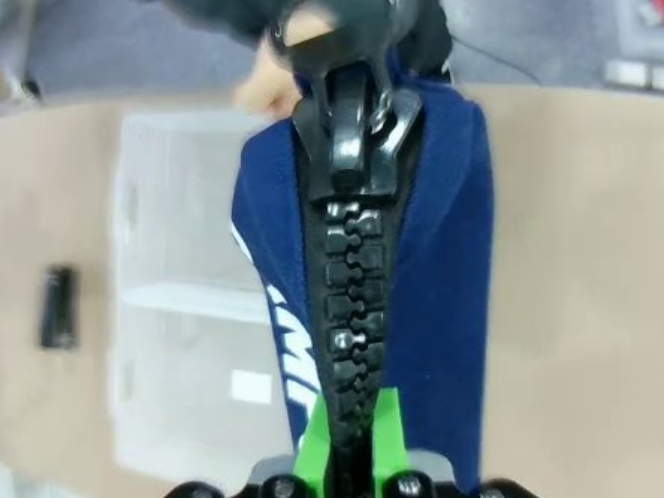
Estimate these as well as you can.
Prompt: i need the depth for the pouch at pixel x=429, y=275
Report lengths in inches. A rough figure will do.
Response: About 5 inches.

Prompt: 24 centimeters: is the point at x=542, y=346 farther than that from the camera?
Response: Yes.

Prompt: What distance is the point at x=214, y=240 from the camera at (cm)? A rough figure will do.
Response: About 63 centimeters.

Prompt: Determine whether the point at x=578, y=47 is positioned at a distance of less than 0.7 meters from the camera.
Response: No.

